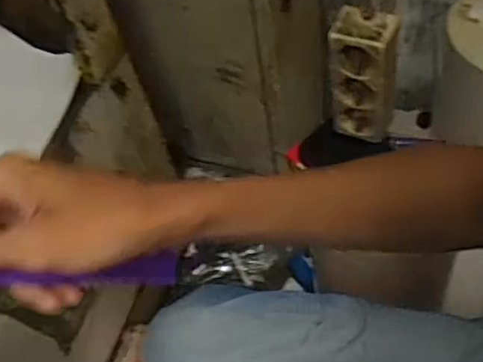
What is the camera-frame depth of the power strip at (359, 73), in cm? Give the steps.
Opposite edges: (362, 9), (353, 137)
Real size across the view ≈ 12.7 cm
Apparent size = √((362 − 353)² + (137 − 9)²) = 128 px
Focal length ≈ 580 px
Depth = focal length × real size ÷ apparent size = 580 × 12.7 ÷ 128 = 57.5 cm
